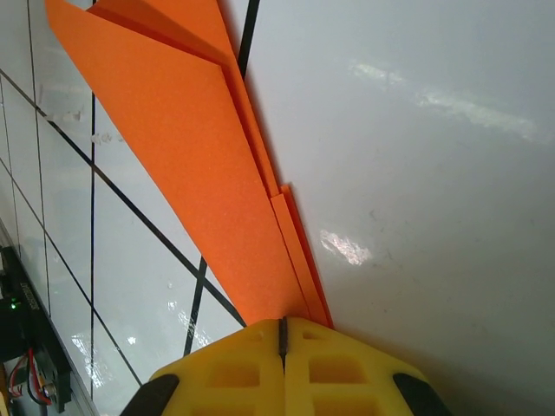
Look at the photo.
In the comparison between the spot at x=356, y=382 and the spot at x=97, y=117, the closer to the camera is the spot at x=356, y=382.
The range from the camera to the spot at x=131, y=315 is 177 millimeters.
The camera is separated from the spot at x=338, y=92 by 73 millimeters.
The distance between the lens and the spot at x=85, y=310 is 237 millimeters.
